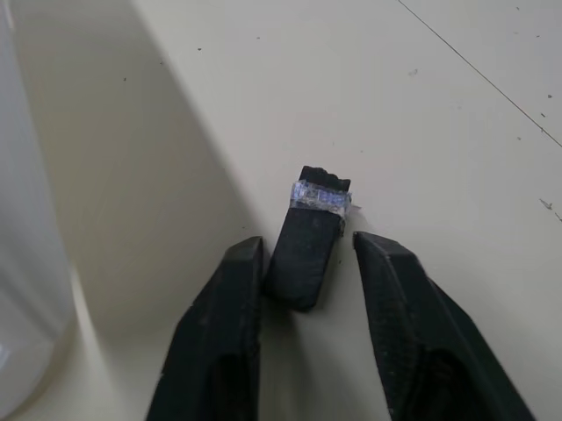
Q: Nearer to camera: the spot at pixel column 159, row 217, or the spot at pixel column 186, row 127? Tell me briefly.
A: I'd say the spot at pixel column 159, row 217.
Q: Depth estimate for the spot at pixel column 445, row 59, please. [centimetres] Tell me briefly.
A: 15.1 centimeters, roughly.
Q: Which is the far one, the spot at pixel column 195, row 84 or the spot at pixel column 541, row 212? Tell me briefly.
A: I'd go with the spot at pixel column 195, row 84.
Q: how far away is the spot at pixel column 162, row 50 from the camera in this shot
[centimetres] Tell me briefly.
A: Estimated at 15.1 centimeters.
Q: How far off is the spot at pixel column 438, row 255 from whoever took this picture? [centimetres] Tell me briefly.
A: About 10.4 centimeters from the camera.
